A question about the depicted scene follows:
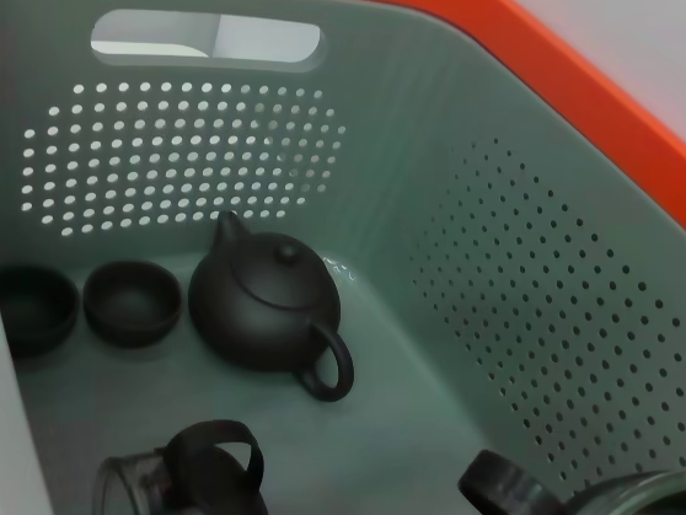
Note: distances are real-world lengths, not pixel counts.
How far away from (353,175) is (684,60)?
0.607 ft

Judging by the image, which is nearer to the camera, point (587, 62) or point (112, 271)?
point (587, 62)

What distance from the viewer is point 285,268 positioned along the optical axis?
0.377 metres

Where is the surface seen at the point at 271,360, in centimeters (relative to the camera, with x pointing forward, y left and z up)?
(37.2, 3.6, -5.2)

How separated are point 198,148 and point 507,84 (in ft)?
0.513

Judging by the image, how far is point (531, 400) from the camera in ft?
1.225

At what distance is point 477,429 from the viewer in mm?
407

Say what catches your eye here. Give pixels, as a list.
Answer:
- black handle (497, 486)

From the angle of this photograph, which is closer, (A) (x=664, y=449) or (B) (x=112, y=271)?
(A) (x=664, y=449)

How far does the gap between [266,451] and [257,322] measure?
62mm

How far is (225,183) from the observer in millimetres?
407

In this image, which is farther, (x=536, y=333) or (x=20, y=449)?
(x=536, y=333)

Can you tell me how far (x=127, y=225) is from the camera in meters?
0.394

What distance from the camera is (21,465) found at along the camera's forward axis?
0.158 meters

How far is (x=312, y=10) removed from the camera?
1.145 feet

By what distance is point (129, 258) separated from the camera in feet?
1.339

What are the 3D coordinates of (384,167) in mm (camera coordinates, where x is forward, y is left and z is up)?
(418, -23, 51)

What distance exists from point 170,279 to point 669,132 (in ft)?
0.815
